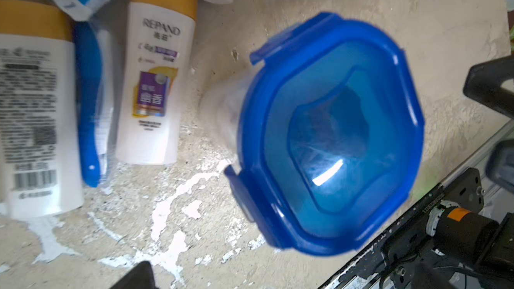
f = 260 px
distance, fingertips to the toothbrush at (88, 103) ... 16.4 cm.
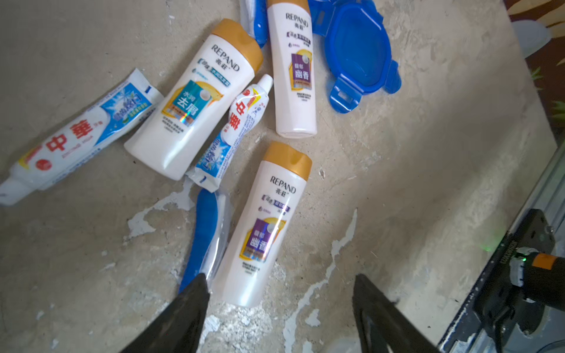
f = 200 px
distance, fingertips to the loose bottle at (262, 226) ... 5.7 cm.
